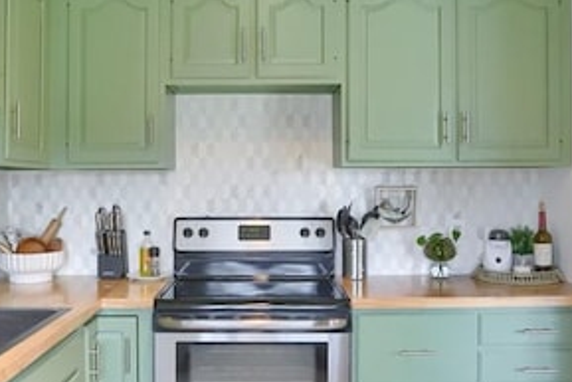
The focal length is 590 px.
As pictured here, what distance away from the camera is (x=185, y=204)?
2912mm

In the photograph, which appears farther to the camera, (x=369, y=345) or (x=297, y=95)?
(x=297, y=95)

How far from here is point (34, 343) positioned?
5.37 feet

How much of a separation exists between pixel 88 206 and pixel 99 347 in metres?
0.84

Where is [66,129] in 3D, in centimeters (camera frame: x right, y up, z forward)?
(-98, 27, 261)

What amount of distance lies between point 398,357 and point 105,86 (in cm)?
170

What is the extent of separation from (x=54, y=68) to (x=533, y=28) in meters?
2.13

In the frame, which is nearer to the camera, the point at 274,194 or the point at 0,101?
the point at 0,101

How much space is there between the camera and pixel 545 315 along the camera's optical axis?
2.38m

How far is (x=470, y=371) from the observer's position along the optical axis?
2371mm

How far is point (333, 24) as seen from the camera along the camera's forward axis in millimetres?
2580

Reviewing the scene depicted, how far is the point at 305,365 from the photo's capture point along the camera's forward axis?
2290 millimetres

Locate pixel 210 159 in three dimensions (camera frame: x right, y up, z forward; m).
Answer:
(-0.37, 0.16, 2.92)

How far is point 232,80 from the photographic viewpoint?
2.57 m

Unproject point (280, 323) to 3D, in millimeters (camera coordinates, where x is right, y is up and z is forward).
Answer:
(-23, -505, 2248)

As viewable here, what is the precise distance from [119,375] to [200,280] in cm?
58

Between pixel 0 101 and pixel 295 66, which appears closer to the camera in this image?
pixel 0 101

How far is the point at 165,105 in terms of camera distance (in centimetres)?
263

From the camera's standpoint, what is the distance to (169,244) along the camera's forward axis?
2.91 metres

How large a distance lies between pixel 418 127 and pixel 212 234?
42.3 inches

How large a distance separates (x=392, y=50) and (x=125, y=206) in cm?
148
